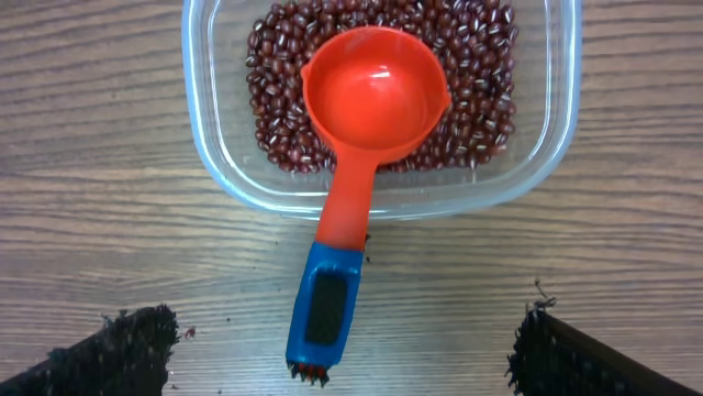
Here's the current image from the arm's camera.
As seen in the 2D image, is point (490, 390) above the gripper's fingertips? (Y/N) N.
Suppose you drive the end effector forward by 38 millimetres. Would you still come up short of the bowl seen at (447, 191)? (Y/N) Y.
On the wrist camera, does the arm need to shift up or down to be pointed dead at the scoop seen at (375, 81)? Up.
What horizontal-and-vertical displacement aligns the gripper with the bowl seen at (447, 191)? Right 42 millimetres / up 9 millimetres.
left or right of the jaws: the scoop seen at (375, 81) Right.
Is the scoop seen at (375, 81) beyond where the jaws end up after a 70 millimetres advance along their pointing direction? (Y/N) Y.
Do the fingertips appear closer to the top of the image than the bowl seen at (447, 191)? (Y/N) N.
